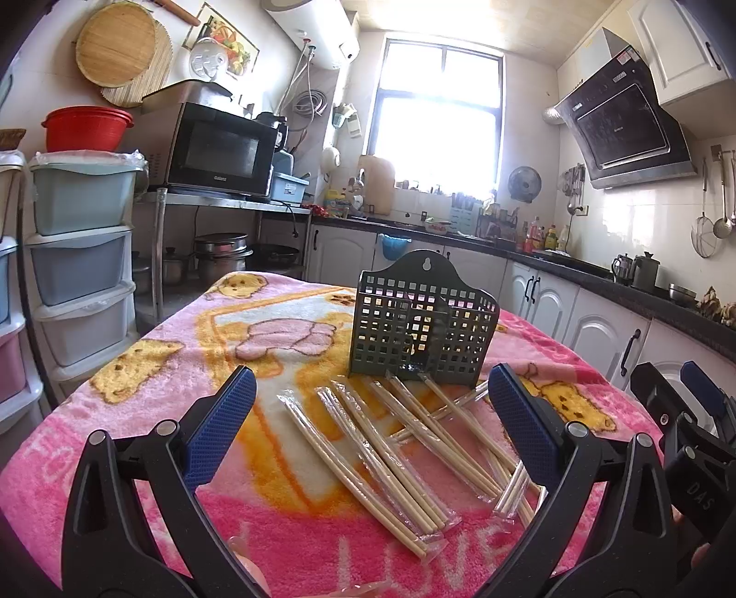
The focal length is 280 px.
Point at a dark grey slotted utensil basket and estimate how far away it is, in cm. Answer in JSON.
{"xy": [451, 335], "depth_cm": 33.8}
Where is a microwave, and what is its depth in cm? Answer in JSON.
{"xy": [192, 146], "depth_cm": 63.9}
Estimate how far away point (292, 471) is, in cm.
18.5
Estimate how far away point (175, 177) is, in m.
0.63
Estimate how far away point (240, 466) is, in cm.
17.6
